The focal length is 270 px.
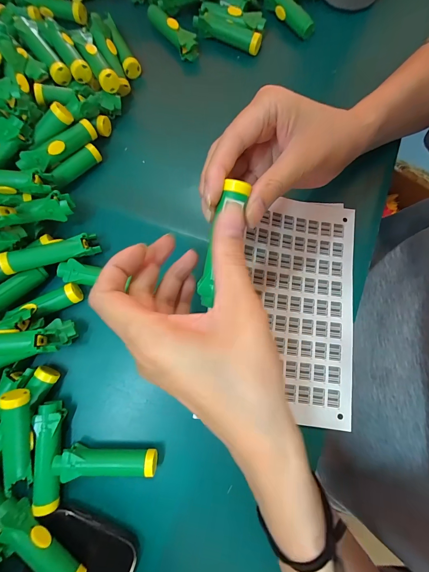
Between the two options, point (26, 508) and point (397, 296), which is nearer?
point (26, 508)

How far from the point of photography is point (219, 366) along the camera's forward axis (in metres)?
0.128

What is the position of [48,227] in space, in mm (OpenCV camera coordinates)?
(-162, -57, 259)

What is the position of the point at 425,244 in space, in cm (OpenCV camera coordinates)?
(20.9, -4.1, 26.3)

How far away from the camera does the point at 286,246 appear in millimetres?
260

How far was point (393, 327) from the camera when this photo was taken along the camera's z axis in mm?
273

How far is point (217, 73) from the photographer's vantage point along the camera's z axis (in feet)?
1.114

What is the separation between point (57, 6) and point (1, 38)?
0.357ft

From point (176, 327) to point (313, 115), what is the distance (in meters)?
0.163

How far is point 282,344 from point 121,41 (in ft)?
1.246

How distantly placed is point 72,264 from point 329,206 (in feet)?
0.850

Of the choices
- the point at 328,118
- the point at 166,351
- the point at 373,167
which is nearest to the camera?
the point at 166,351

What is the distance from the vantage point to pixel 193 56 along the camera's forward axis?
1.019 feet

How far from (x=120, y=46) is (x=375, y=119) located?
289 millimetres

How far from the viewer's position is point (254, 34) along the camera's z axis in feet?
0.975

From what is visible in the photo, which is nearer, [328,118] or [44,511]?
[328,118]

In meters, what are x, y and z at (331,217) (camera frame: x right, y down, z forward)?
(0.119, -0.070, 0.271)

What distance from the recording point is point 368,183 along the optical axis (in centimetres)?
28.5

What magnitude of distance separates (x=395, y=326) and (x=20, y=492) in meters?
0.369

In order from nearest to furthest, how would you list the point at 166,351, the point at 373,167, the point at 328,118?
the point at 166,351 → the point at 328,118 → the point at 373,167

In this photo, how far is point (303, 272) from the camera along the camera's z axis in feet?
0.847

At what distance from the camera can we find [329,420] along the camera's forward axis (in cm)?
23.3

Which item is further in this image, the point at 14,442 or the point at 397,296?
the point at 397,296
